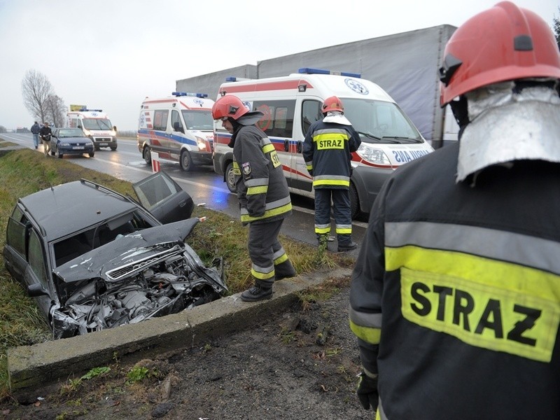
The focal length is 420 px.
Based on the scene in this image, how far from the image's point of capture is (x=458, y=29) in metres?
1.17

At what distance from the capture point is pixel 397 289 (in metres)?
1.21

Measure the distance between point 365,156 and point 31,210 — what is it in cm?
458

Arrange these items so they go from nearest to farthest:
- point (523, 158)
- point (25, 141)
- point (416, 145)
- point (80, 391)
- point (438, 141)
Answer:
point (523, 158), point (80, 391), point (416, 145), point (438, 141), point (25, 141)

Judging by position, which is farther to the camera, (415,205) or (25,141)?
(25,141)

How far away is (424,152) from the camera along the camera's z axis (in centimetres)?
689

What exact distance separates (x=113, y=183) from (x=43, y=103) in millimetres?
51946

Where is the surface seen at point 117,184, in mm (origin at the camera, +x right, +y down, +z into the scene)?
(-3848, -604, 9953)

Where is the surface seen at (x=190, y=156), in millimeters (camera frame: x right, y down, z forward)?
(-2848, -1695, 13328)

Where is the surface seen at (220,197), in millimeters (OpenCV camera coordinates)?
(-1325, -290, 9430)

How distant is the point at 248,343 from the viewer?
10.9ft

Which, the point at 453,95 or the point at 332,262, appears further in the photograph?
the point at 332,262

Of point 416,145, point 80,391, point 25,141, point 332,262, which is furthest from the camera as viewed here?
point 25,141

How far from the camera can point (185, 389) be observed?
108 inches

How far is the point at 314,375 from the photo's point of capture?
285 centimetres

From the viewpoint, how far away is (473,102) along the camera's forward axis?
3.52ft

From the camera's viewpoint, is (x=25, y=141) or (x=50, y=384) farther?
(x=25, y=141)

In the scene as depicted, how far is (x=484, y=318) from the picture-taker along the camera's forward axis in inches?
40.3

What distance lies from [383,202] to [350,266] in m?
3.58

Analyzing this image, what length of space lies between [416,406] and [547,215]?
61 centimetres

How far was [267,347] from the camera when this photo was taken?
3223mm

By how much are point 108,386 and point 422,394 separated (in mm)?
2351

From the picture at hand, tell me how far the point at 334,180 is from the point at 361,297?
3.93 meters
